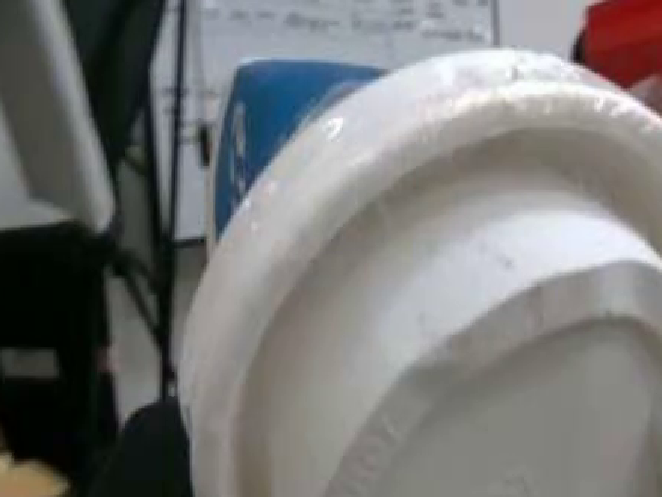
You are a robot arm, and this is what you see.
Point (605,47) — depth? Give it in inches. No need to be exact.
17
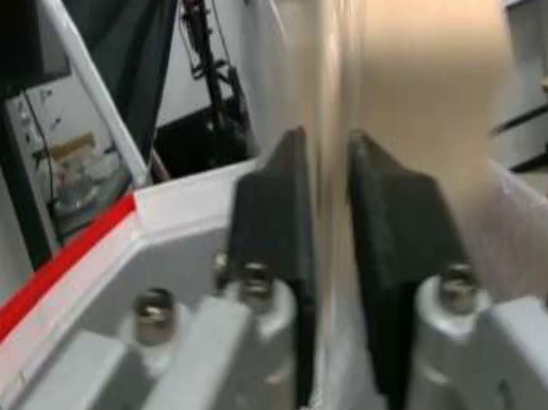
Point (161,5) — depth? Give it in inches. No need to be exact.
47
